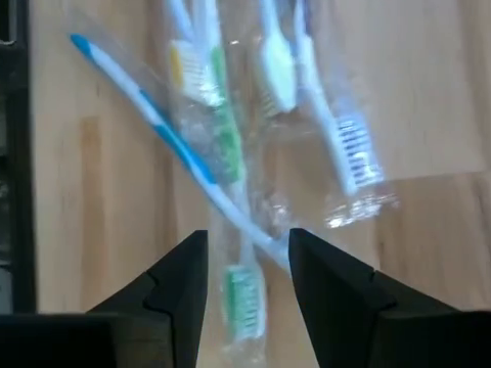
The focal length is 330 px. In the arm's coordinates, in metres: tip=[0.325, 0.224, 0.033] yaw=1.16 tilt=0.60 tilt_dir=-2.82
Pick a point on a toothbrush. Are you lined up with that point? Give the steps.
Toothbrush: at (346, 136)
Where the gripper would land if lowered straight down: (272, 235)
Error right in the picture: about 0.027 m
Error up in the picture: about 0.038 m
Picture right, in the arm's axes = (cos(yaw), sin(yaw)) = (cos(1.16), sin(1.16)) = (0.399, 0.917)
Picture up, in the arm's axes = (-sin(yaw), cos(yaw)) = (-0.917, 0.399)
Move = error right * picture right + error up * picture up = 0.027 * (0.399, 0.917) + 0.038 * (-0.917, 0.399) = (-0.024, 0.040) m
Goal = tip + move = (0.325, 0.224) + (-0.024, 0.040) = (0.301, 0.264) m
Length of the move = sqrt((-0.024)^2 + 0.040^2) = 0.047 m
Lined up (within 0.02 m)? 0.047 >= 0.02, so no
